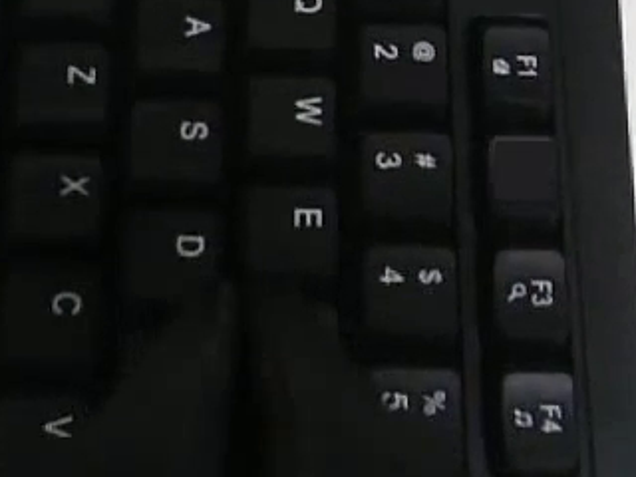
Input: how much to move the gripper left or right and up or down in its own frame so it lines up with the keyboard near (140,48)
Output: It's 0.6 inches to the left and 1.1 inches up in the gripper's frame.
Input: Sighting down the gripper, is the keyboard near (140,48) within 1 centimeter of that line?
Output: no
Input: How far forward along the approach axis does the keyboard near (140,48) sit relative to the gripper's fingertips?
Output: 2.3 inches or so.
